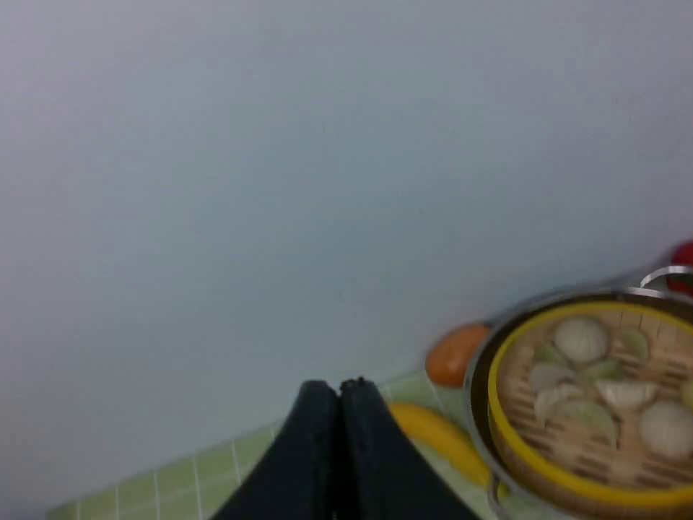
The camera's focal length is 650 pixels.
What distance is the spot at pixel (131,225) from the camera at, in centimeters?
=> 51cm
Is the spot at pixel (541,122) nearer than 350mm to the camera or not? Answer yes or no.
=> No
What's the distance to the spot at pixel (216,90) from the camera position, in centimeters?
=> 45cm
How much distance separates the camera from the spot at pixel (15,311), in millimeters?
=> 532mm
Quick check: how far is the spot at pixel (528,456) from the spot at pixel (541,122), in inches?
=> 11in
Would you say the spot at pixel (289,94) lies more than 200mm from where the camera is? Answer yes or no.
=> Yes
